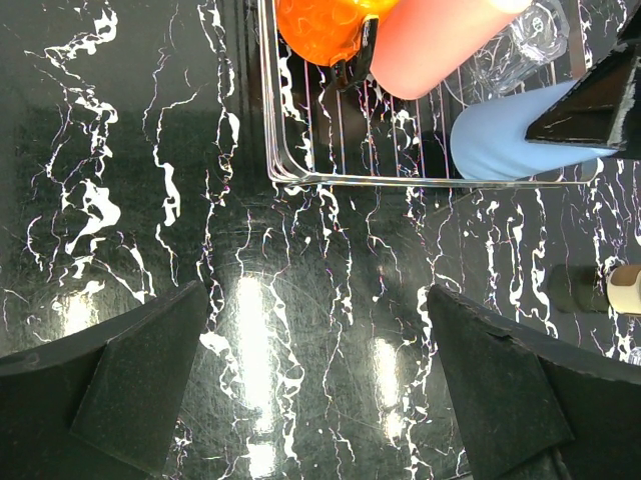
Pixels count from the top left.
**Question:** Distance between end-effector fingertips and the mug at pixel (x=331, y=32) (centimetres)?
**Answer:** 24.7

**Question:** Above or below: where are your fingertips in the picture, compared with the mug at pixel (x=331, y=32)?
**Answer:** below

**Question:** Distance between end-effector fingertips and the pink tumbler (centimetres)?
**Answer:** 25.9

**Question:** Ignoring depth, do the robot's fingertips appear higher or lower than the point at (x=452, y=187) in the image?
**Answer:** lower

